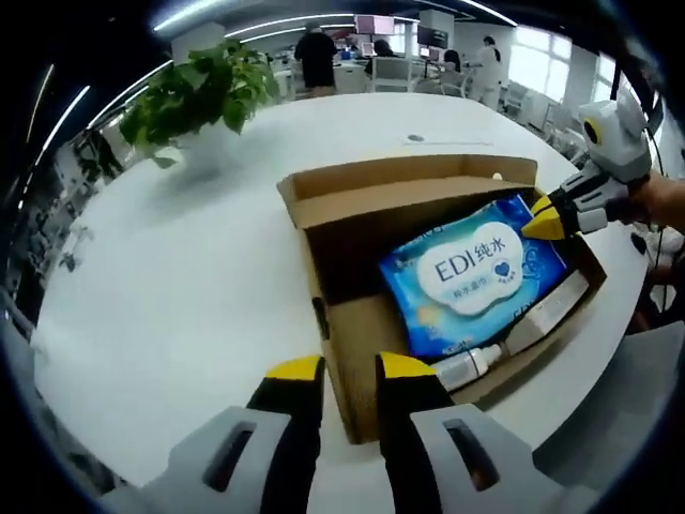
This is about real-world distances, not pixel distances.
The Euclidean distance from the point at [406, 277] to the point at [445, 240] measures 0.053 m.
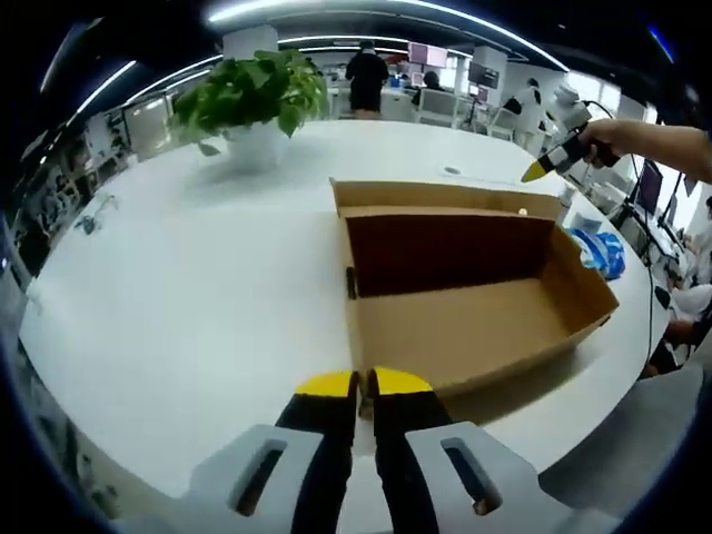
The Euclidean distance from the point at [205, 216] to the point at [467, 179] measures 0.582 m.
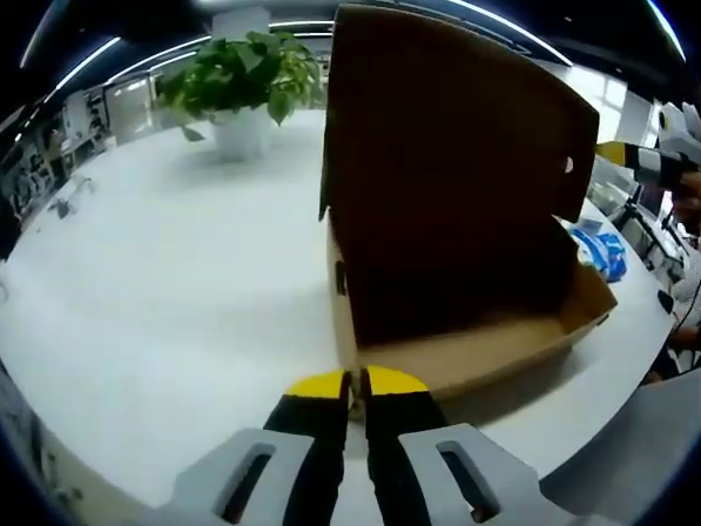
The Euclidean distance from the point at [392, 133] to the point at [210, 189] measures 0.374 m.
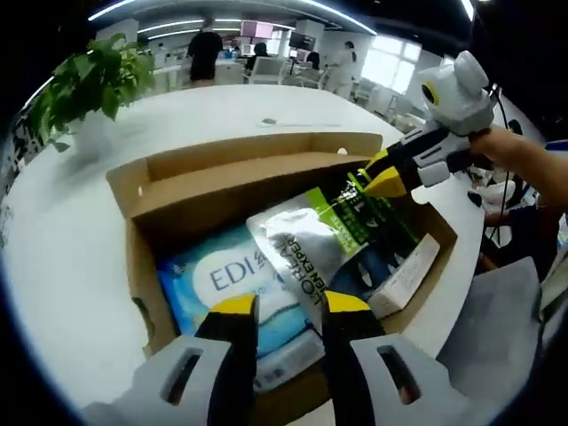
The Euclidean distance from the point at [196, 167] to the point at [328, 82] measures 3.704 m.
